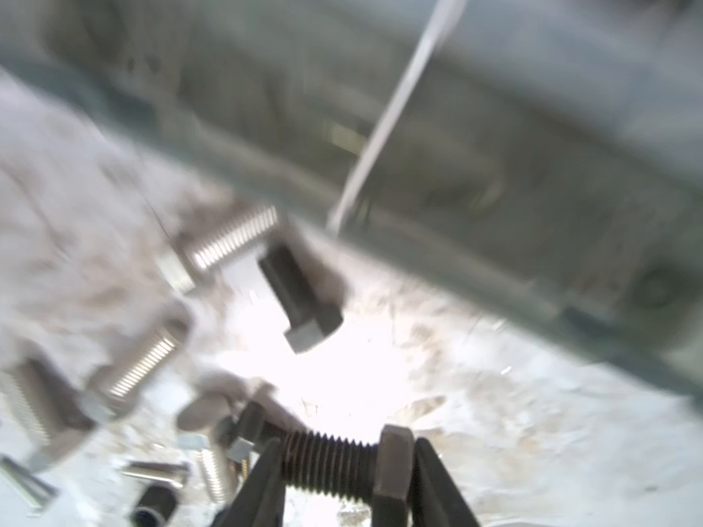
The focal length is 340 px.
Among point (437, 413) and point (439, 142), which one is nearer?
point (439, 142)

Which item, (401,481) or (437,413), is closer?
(401,481)

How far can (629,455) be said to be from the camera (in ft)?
0.52

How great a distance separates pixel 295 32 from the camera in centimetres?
12.4

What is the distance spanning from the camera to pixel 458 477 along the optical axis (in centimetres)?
16.8

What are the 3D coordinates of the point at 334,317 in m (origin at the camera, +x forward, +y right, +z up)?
(0.135, -0.007, -0.020)

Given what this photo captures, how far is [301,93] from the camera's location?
5.09 inches

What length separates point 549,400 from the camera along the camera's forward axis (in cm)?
15.4

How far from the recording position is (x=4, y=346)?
0.17 metres

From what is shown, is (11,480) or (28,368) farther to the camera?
(11,480)

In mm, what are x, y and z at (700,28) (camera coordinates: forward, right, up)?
(112, 114, 72)

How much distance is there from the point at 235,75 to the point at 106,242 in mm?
92

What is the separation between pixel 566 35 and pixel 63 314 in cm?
23.9

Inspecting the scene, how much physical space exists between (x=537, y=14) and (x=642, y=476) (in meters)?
0.19

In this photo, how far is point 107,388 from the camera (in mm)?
150

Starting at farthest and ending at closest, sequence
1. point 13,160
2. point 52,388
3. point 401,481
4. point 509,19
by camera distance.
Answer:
1. point 52,388
2. point 13,160
3. point 509,19
4. point 401,481

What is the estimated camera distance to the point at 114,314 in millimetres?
162

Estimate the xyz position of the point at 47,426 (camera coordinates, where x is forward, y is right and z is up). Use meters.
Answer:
(0.163, -0.149, -0.075)

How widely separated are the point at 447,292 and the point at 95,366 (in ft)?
0.58

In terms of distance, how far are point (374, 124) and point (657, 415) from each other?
17.2 centimetres

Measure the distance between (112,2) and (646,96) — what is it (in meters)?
0.20

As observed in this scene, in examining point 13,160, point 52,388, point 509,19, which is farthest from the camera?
point 52,388

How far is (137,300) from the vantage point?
6.25 inches
